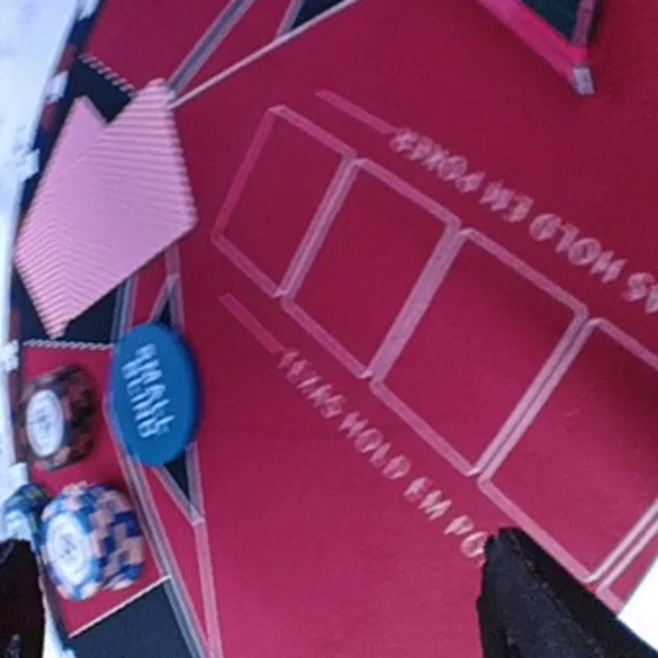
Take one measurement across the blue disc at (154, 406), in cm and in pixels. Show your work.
True span ≈ 4.8 cm
Endpoints: (154, 324), (154, 464)
Span in pixels = 464 − 324 = 140 px
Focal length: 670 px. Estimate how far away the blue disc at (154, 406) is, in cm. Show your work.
Distance = focal length × true span / span in pixels = 670 × 4.8 / 140 = 23.0 cm
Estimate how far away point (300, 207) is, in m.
0.19
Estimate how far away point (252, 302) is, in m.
0.20
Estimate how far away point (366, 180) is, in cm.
17.2
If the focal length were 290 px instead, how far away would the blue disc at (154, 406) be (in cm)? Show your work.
Distance = focal length × true span / span in pixels = 290 × 4.8 / 140 = 9.9 cm
